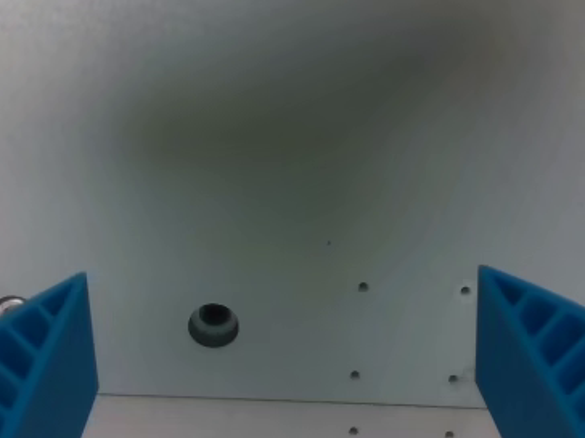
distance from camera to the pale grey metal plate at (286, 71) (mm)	263
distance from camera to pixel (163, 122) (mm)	268
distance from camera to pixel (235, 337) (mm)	298
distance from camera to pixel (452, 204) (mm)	281
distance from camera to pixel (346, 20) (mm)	258
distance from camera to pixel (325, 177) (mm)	276
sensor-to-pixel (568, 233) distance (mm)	286
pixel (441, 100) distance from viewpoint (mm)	268
